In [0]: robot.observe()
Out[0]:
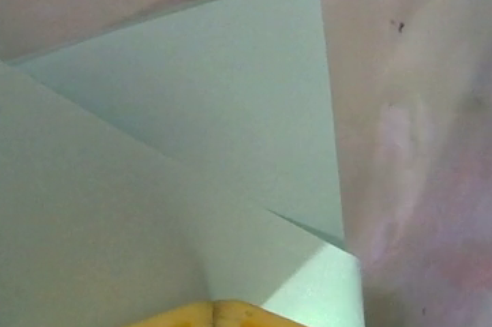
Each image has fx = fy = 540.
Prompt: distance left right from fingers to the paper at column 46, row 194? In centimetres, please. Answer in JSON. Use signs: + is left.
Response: {"left_cm": 2.2}

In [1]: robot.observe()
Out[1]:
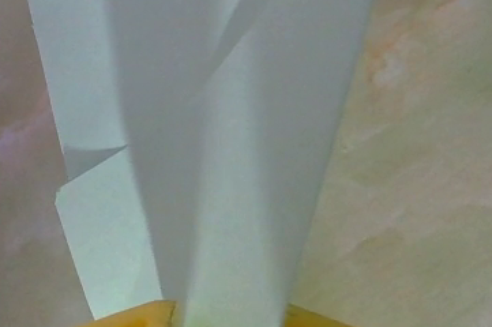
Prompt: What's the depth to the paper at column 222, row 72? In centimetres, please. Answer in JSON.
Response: {"value_cm": 11.4}

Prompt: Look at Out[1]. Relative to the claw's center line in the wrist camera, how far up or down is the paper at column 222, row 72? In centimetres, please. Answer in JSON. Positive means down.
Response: {"down_cm": -2.7}

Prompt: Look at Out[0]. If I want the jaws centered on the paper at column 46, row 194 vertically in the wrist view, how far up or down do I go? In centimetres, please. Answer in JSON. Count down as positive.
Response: {"down_cm": -3.1}

